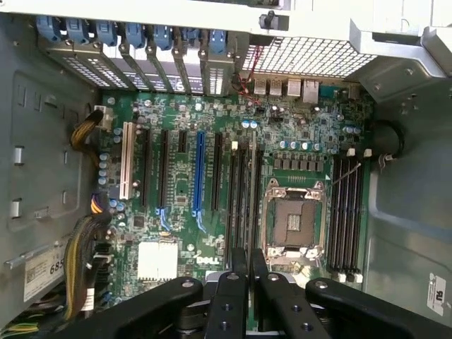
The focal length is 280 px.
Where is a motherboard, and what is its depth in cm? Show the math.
Pixel: (205, 176)
Opposite edges: (108, 198), (365, 189)
Size in the image = √((365 − 108)² + (198 − 189)²) = 257 px
Real size ≈ 30.5 cm
Distance = focal length × real size / size in the image = 280 × 30.5 / 257 = 33.2 cm
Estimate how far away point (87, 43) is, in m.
0.207
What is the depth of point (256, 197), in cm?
33.0
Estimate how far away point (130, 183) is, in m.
0.312
